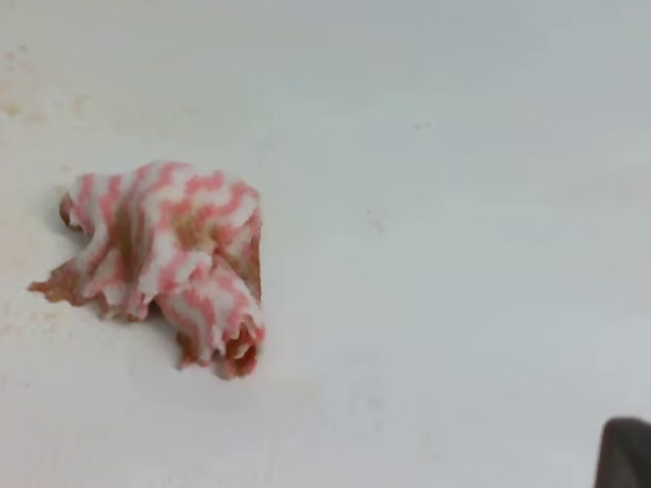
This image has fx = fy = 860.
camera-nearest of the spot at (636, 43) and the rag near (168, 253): The rag near (168, 253)
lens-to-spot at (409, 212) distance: 16.8 inches
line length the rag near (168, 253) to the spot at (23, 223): 3.7 inches
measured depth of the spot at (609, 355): 14.2 inches
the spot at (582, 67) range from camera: 21.5 inches
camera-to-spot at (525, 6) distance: 23.8 inches
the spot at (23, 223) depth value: 15.8 inches
